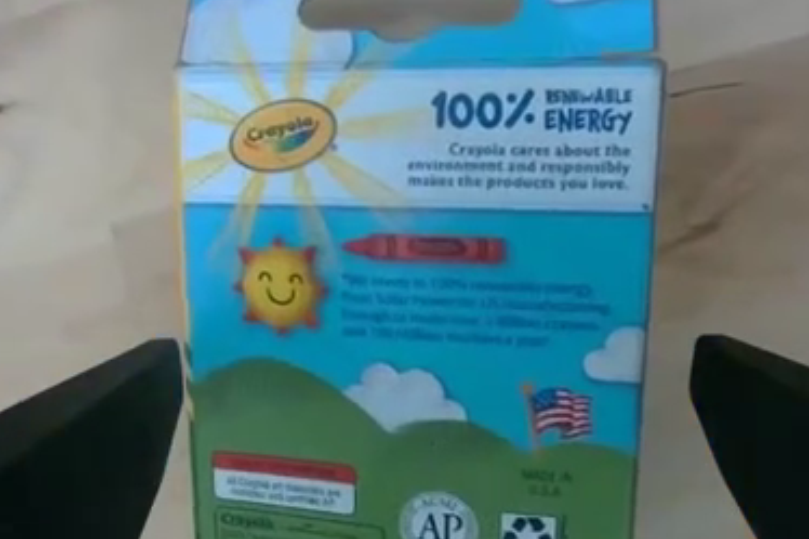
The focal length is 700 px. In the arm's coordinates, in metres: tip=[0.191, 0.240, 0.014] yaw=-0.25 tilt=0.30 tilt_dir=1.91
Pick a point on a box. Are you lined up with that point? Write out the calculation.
Box: pixel (420, 282)
Spot straight below the gripper: (445, 367)
Gap right in the image ≈ -0.002 m
Gap up in the image ≈ 0.015 m
Image right, in the arm's axes = (cos(yaw), sin(yaw)) = (cos(-0.25), sin(-0.25)) = (0.969, -0.247)
Image up, in the arm's axes = (-sin(yaw), cos(yaw)) = (0.247, 0.969)
Move = gap right · image right + gap up · image up = -0.002 · (0.969, -0.247) + 0.015 · (0.247, 0.969) = (0.002, 0.015) m
Goal = tip + move = (0.191, 0.240) + (0.002, 0.015) = (0.193, 0.255) m
Distance to move = √(0.002² + 0.015²) = 0.015 m
Lined up (within 0.02 m)? 0.015 < 0.02, so yes
